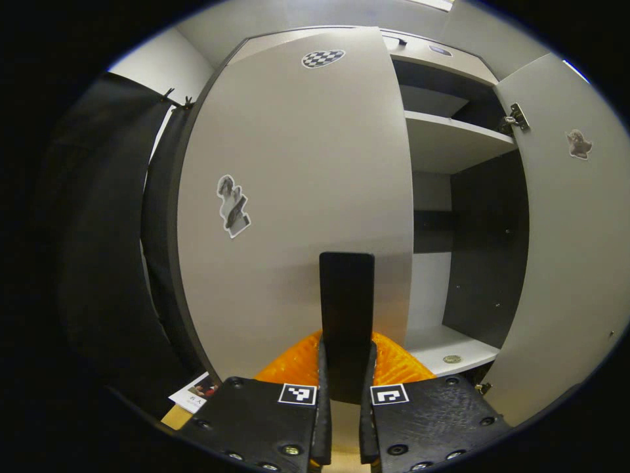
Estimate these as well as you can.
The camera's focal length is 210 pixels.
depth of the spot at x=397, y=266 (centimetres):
18.4
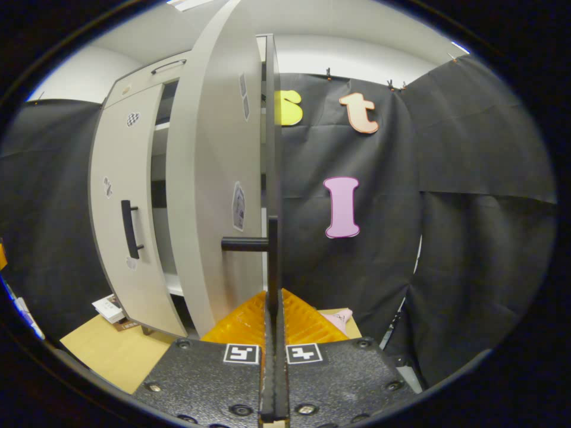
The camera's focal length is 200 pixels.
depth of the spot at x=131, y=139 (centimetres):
29.9
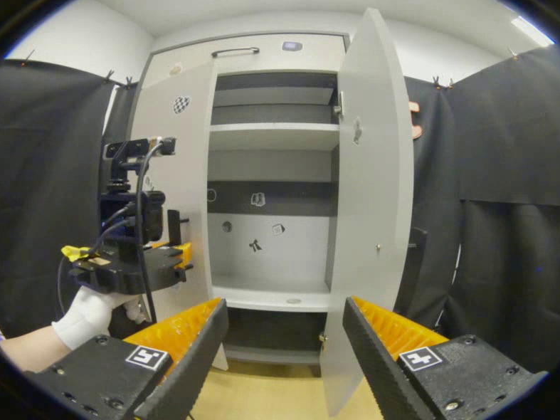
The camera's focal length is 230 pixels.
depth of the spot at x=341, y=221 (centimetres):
41.5
